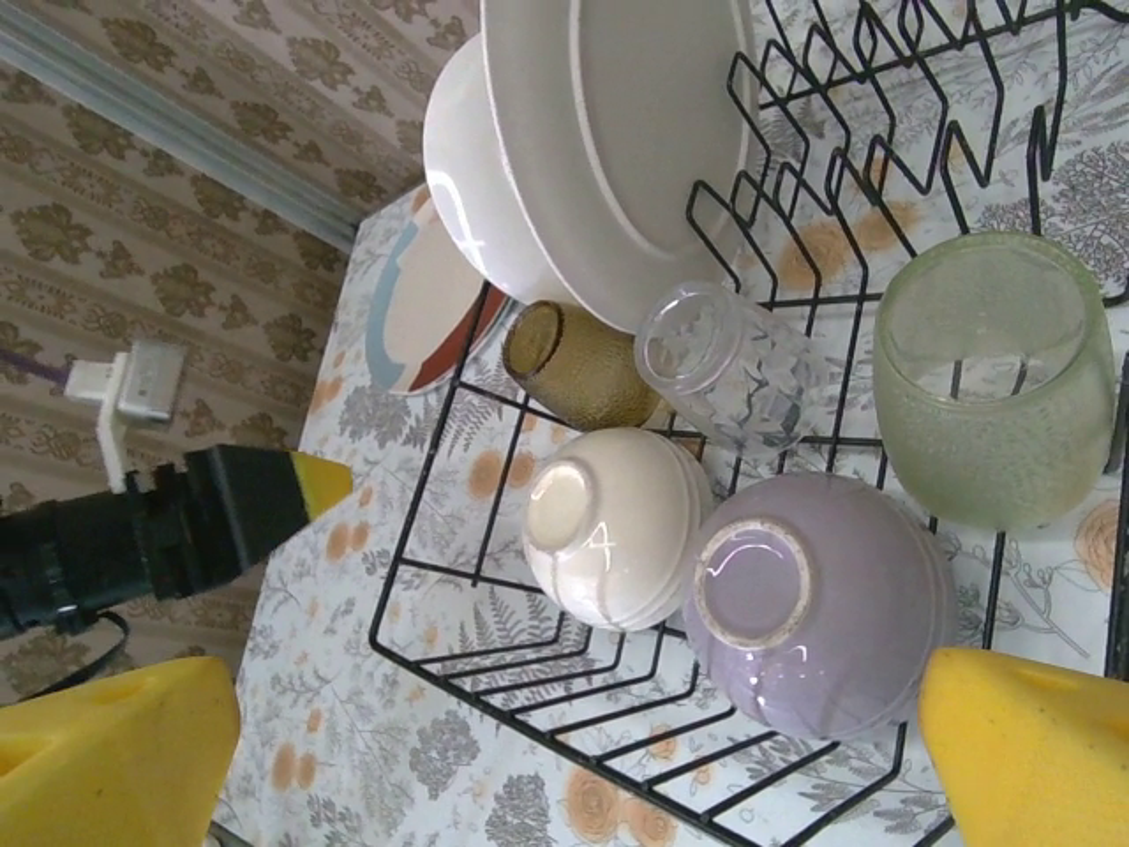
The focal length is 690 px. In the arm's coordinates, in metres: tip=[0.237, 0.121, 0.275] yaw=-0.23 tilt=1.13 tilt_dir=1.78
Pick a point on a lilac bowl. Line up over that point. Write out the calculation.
Lilac bowl: pixel (810, 600)
Where the gripper would land: (1037, 757)
Offset right in the image ~ -0.038 m
Offset up in the image ~ 0.051 m
Image right, in the arm's axes = (cos(yaw), sin(yaw)) = (cos(-0.23), sin(-0.23)) = (0.974, -0.228)
Image up, in the arm's axes = (-sin(yaw), cos(yaw)) = (0.228, 0.974)
Move = offset right * image right + offset up * image up = -0.038 * (0.974, -0.228) + 0.051 * (0.228, 0.974) = (-0.025, 0.058) m
Goal = tip + move = (0.237, 0.121) + (-0.025, 0.058) = (0.212, 0.179) m
Distance to move = sqrt((-0.025)**2 + 0.058**2) = 0.063 m
Lined up already (within 0.02 m)? 0.063 >= 0.02, so no
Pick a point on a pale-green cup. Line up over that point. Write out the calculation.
Pale-green cup: pixel (995, 378)
Where the gripper would land: (1037, 757)
Offset right in the image ~ 0.046 m (measured in the arm's xy plane; from this camera angle, the point appears left of the landing spot)
Offset up in the image ~ 0.087 m
Image right, in the arm's axes = (cos(yaw), sin(yaw)) = (cos(-0.23), sin(-0.23)) = (0.974, -0.228)
Image up, in the arm's axes = (-sin(yaw), cos(yaw)) = (0.228, 0.974)
Move = offset right * image right + offset up * image up = 0.046 * (0.974, -0.228) + 0.087 * (0.228, 0.974) = (0.065, 0.074) m
Goal = tip + move = (0.237, 0.121) + (0.065, 0.074) = (0.302, 0.195) m
Distance to move = sqrt(0.065**2 + 0.074**2) = 0.098 m
Lined up already (within 0.02 m)? 0.098 >= 0.02, so no
